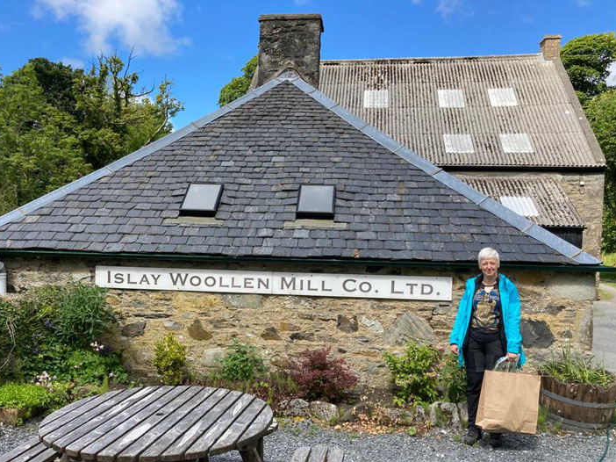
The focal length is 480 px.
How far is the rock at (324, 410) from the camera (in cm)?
564.8
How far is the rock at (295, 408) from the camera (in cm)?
572.7
